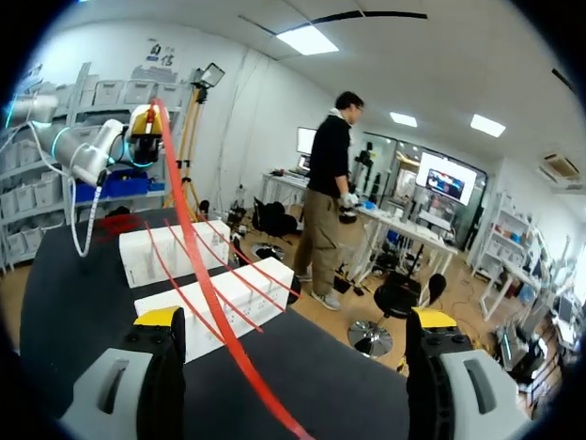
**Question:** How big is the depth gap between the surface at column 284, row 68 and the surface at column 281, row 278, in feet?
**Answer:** 7.7 ft.

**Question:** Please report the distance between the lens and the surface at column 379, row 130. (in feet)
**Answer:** 16.2 ft.

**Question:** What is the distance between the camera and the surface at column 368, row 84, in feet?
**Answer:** 8.6 ft.

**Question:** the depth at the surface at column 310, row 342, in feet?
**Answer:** 1.1 ft.

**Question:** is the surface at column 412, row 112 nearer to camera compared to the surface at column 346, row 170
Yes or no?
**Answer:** No.

